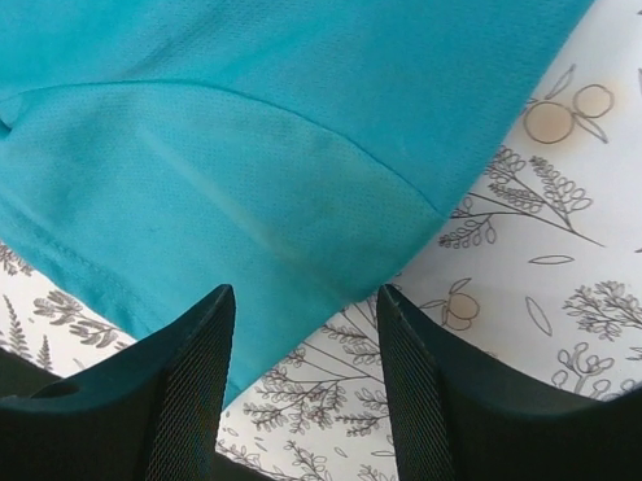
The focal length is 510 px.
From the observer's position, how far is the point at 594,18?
118mm

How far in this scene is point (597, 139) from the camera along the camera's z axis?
0.128m

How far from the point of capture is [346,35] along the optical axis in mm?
137

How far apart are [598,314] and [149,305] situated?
0.518 feet

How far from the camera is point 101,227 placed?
0.193 metres

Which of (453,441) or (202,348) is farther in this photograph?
(202,348)

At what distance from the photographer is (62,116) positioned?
169mm

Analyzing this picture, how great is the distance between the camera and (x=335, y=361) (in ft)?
0.612

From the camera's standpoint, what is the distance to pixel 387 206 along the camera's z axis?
0.151 metres

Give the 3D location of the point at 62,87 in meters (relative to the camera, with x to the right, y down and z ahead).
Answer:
(-0.088, -0.052, 0.169)

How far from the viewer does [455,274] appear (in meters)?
0.156

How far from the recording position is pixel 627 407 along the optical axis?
37 mm

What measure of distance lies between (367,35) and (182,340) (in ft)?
0.301

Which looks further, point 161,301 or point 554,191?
point 161,301

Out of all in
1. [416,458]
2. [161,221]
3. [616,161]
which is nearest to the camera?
[416,458]

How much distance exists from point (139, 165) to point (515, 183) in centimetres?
12.2

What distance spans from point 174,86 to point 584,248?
0.427ft

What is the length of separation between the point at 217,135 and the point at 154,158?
1.07 inches

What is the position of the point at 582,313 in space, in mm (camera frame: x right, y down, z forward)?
(75, 21, 147)

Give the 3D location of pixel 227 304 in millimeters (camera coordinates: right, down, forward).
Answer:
(-24, 16, 131)

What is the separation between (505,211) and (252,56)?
3.37 inches

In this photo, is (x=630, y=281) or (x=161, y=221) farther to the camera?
(x=161, y=221)

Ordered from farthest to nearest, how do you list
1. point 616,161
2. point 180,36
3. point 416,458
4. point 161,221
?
point 161,221
point 180,36
point 616,161
point 416,458
